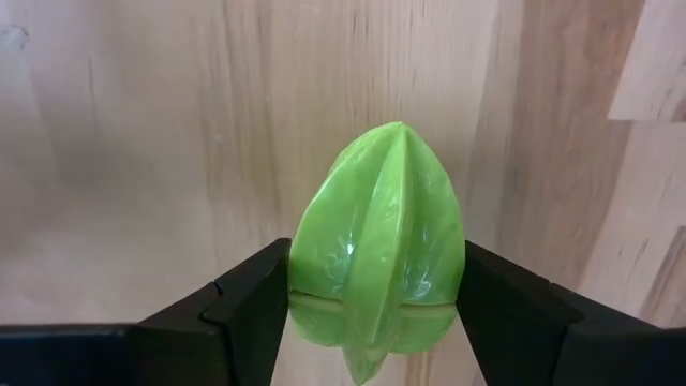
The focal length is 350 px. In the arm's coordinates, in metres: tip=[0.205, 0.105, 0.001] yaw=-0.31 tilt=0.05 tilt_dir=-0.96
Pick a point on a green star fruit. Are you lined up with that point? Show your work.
Green star fruit: pixel (377, 246)
Where the gripper would land: (377, 256)
Gap right in the picture: about -0.003 m
Gap up in the picture: about 0.015 m
Picture right, in the arm's axes = (cos(yaw), sin(yaw)) = (cos(-0.31), sin(-0.31)) = (0.952, -0.305)
Picture up, in the arm's axes = (-sin(yaw), cos(yaw)) = (0.305, 0.952)
Move = gap right * picture right + gap up * picture up = -0.003 * (0.952, -0.305) + 0.015 * (0.305, 0.952) = (0.002, 0.015) m
Target = tip + move = (0.205, 0.105) + (0.002, 0.015) = (0.207, 0.120) m
Distance to move = sqrt(0.002^2 + 0.015^2) = 0.015 m
Lined up (within 0.02 m)? 0.015 < 0.02, so yes
